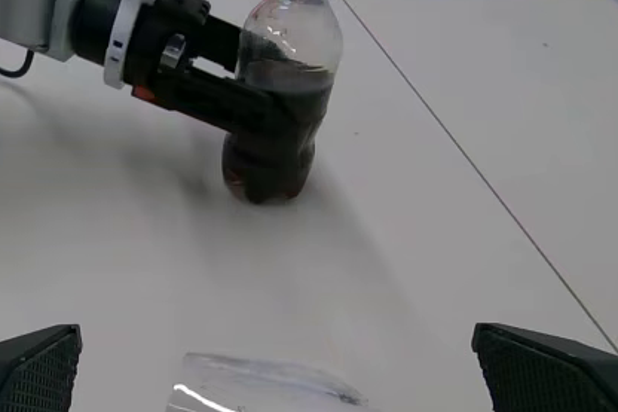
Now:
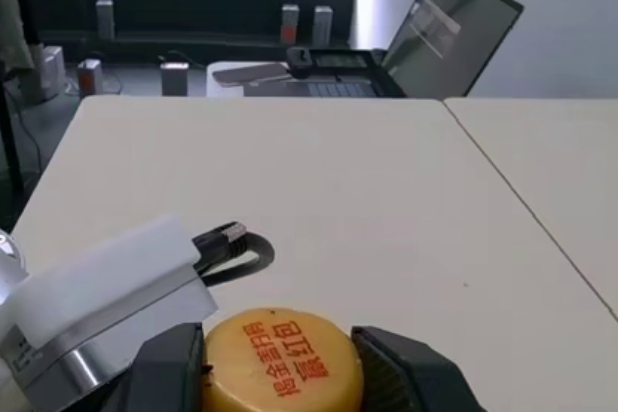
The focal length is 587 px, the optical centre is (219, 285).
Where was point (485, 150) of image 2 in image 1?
[368, 26]
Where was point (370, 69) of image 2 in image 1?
out of view
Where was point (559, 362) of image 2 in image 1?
[430, 188]
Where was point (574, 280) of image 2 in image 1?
[439, 130]
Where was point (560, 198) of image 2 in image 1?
[428, 67]
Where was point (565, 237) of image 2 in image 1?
[432, 98]
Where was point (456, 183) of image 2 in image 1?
[347, 54]
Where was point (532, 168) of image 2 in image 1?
[406, 42]
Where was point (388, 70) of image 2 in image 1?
out of view
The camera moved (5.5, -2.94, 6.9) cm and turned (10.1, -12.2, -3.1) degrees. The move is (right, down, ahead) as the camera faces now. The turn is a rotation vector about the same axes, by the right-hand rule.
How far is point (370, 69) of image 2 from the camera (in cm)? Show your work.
Match in image 1: out of view, so can't triangulate
Estimated depth ≈ 102.6 cm
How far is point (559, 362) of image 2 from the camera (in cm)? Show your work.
Match in image 1: (430, 188)
Lens distortion: small
Corrected for the turn = (430, 188) rotated by (-10.1, 12.2, 3.1) degrees = (584, 304)
Disparity in y = 304 - 362 = -58 px
Pixels from centre = 304 - 285 = 19 px
Depth = (focal length * move down - pixels from centre * move ahead) / disparity = (587 * (-2.94) - 19 * 6.9) / (-58) = (-1725.78 - 131.1) / (-58) = -1856.88 / (-58) = 32.0 cm
